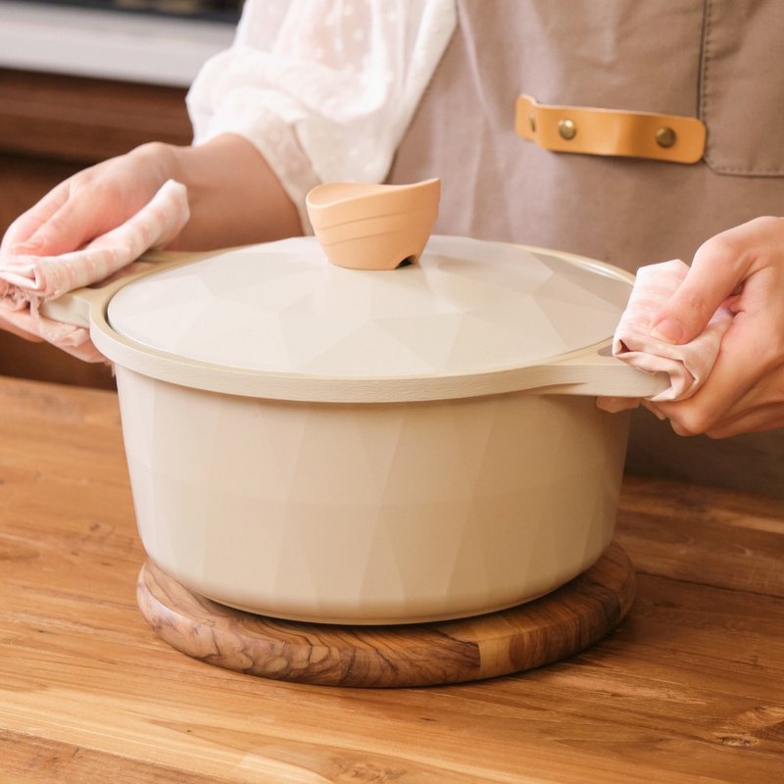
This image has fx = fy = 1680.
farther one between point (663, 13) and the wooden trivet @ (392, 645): Point (663, 13).
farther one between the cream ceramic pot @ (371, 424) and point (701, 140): Point (701, 140).
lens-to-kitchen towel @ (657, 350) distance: 73.2 centimetres.
